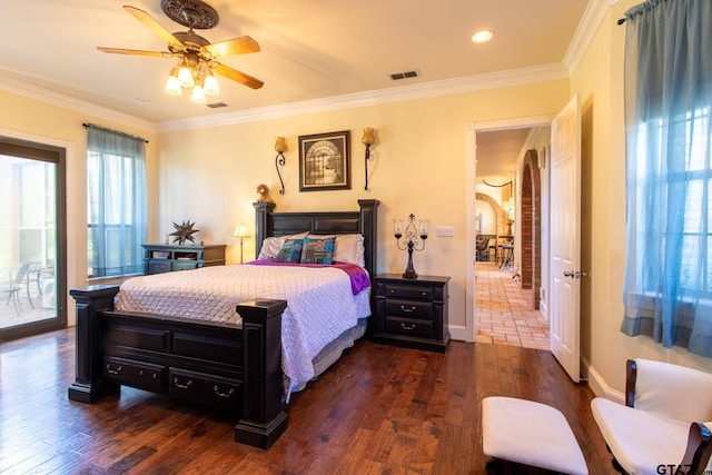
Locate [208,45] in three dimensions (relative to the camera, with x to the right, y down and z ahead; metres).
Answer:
(-1.04, -1.36, 2.40)

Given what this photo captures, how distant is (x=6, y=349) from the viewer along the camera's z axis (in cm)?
347

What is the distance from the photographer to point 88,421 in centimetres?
217

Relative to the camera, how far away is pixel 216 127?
5035mm

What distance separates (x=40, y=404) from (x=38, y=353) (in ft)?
4.59

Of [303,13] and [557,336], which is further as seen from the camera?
[557,336]

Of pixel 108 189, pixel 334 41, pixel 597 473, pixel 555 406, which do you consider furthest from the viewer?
pixel 108 189

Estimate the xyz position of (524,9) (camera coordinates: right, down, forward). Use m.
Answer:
(1.27, -1.72, 2.55)

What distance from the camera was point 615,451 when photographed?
4.24 ft

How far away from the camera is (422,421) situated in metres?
2.19

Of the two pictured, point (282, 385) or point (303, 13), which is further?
point (303, 13)

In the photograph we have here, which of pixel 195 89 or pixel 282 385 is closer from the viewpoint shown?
pixel 282 385

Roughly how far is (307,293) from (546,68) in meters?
3.28

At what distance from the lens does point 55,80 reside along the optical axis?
3.79m

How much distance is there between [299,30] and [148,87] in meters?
2.28

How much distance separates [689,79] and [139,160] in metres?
6.06

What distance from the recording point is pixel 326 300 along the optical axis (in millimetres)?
2674

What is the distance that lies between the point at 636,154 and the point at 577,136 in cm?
72

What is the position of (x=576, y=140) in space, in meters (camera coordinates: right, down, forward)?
(1.75, -0.77, 2.69)

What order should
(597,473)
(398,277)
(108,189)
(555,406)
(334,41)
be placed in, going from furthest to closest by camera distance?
(108,189) > (398,277) > (334,41) > (555,406) > (597,473)

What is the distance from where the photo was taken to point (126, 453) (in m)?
1.85

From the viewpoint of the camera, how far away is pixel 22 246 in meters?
4.05

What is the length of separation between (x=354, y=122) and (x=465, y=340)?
2.92 metres
